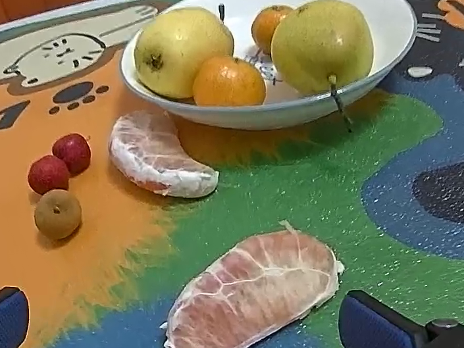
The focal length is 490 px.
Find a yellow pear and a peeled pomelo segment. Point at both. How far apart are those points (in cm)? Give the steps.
Yellow pear: pixel (172, 50), depth ≈ 29.7 cm
Peeled pomelo segment: pixel (263, 285), depth ≈ 19.6 cm
Gap in the image plane ≈ 12.8 cm
Depth gap = 29.7 - 19.6 = 10.1 cm
Total distance = sqrt(gap in the image plane^2 + depth gap^2) = sqrt(12.8^2 + 10.1^2) = 16.3 cm
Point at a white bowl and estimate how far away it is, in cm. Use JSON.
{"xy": [391, 18], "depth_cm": 30.8}
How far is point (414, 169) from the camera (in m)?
0.243
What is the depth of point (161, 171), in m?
0.266
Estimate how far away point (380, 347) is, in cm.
10.2
